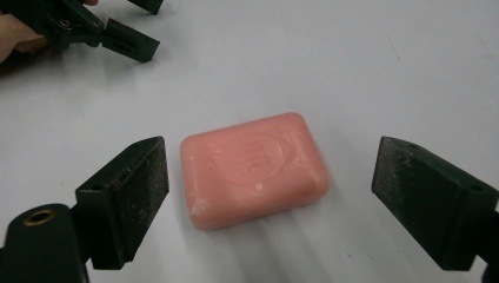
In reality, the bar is 0.053 meters wide.
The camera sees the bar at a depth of 0.136 meters.
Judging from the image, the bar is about 0.076 meters long.
